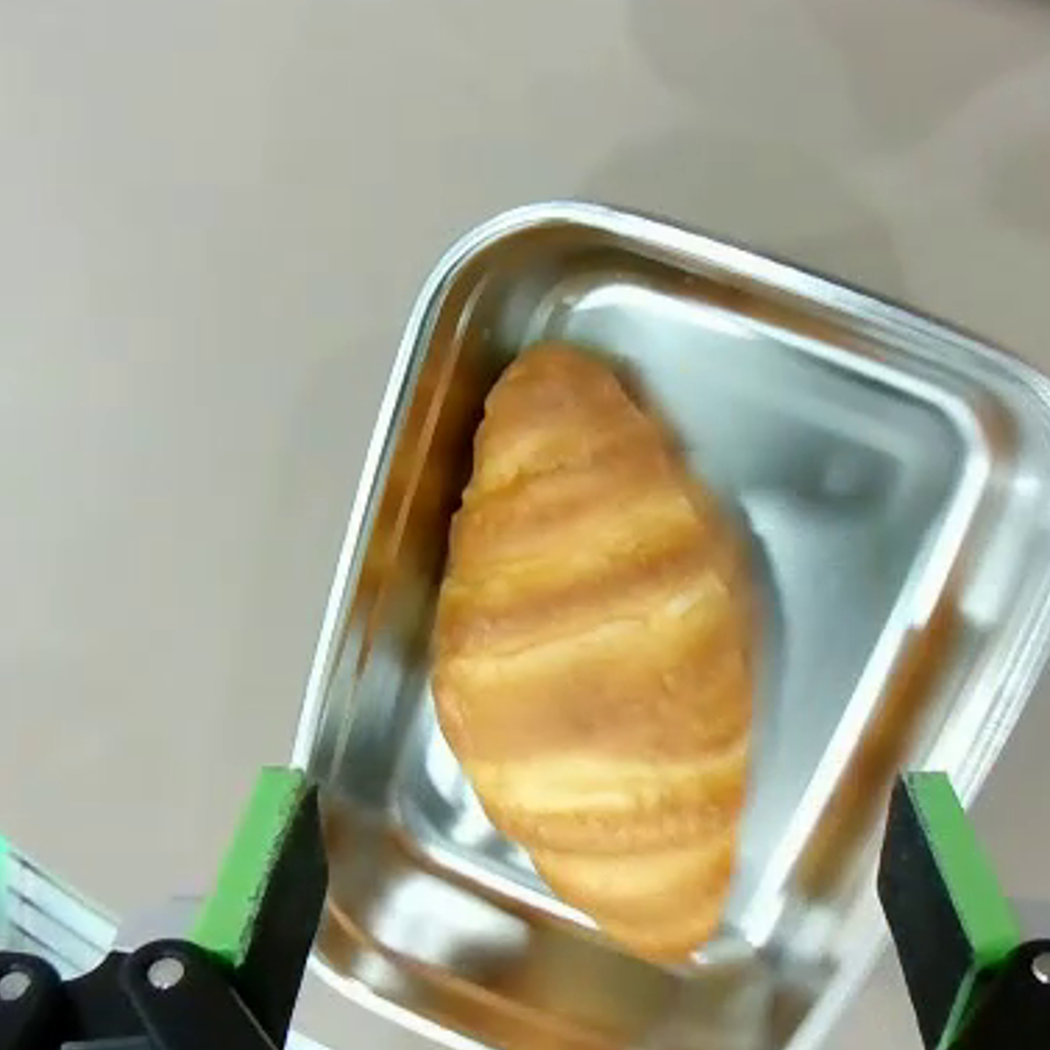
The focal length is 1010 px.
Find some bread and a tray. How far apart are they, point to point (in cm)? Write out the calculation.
Bread: at (597, 616), depth ≈ 19.7 cm
Tray: at (906, 472), depth ≈ 21.6 cm
Gap across the image ≈ 7.3 cm
Depth gap = 21.6 − 19.7 = 1.9 cm
Distance = √(gap across the image² + depth gap²) = √(7.3² + 1.9²) = 7.5 cm
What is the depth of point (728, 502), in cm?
22.6
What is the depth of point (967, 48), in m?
0.197
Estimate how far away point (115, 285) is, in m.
0.250
